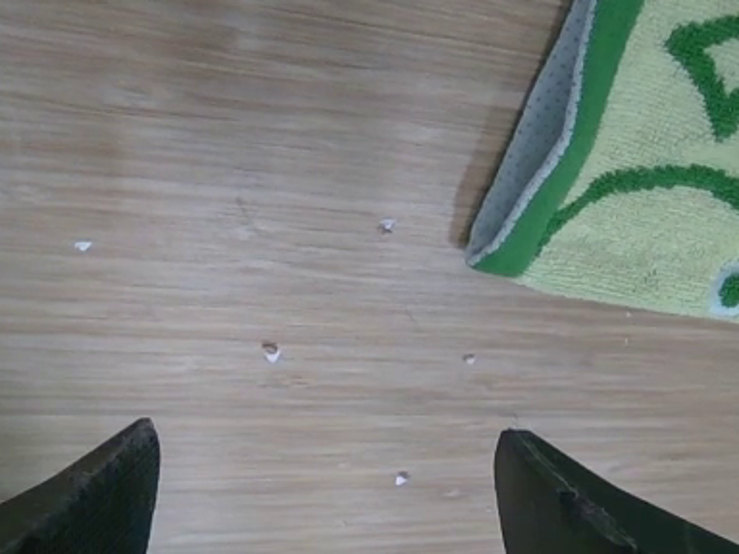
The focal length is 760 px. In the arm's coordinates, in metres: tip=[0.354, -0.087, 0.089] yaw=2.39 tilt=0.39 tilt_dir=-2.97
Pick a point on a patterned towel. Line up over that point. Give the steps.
Patterned towel: at (722, 154)
Where the gripper would land: (270, 264)
Offset right in the picture ≈ 0.133 m
Offset up in the picture ≈ 0.025 m
Picture right, in the arm's axes = (cos(yaw), sin(yaw)) = (cos(2.39), sin(2.39)) = (-0.731, 0.683)
Picture up, in the arm's axes = (-sin(yaw), cos(yaw)) = (-0.683, -0.731)
Move = offset right * picture right + offset up * picture up = 0.133 * (-0.731, 0.683) + 0.025 * (-0.683, -0.731) = (-0.114, 0.073) m
Target = tip + move = (0.354, -0.087) + (-0.114, 0.073) = (0.240, -0.014) m
Length of the move = sqrt((-0.114)^2 + 0.073^2) = 0.135 m
Already lined up (within 0.02 m)? 0.135 >= 0.02, so no
